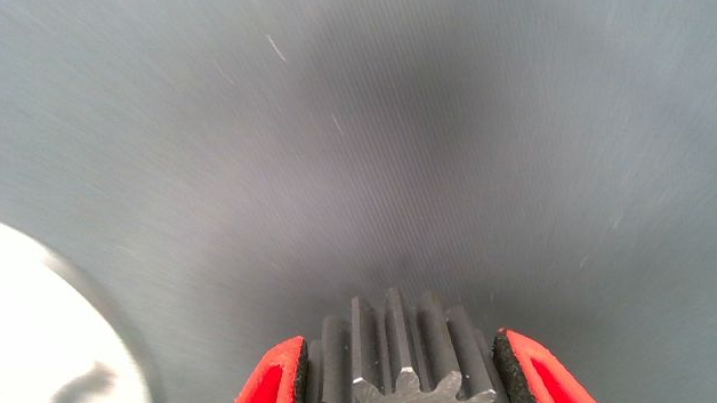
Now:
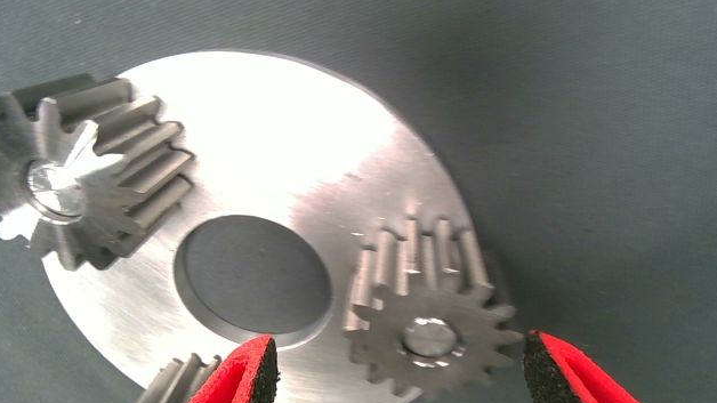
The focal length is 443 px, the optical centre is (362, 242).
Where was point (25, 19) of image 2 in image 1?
out of view
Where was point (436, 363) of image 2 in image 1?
moved
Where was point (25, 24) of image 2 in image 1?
out of view
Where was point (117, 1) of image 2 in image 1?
out of view
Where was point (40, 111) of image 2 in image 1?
out of view
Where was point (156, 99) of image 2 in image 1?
out of view
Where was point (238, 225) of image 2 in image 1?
out of view
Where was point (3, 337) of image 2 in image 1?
out of view
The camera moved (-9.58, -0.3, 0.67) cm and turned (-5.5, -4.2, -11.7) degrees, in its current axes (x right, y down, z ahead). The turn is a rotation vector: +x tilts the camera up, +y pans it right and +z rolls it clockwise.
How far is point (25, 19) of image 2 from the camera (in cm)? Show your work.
In image 1: out of view, so can't triangulate
Depth by eye ≈ 11.2 cm
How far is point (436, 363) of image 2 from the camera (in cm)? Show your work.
In image 1: it moved, so can't triangulate
Depth by eye ≈ 10.9 cm
